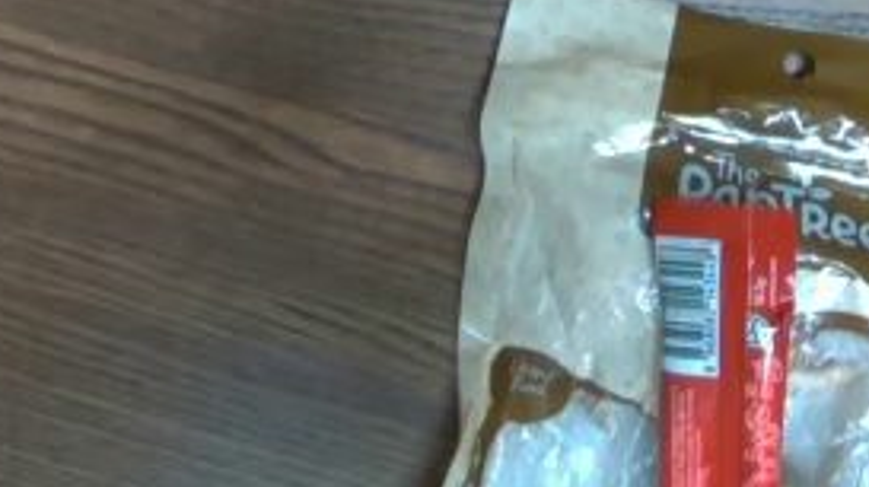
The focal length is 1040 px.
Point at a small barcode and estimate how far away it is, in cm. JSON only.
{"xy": [685, 256], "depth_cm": 25.1}
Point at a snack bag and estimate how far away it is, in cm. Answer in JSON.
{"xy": [663, 109], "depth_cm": 26.4}
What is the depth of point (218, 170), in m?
0.290
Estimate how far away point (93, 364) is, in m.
0.296
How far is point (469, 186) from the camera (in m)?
0.285
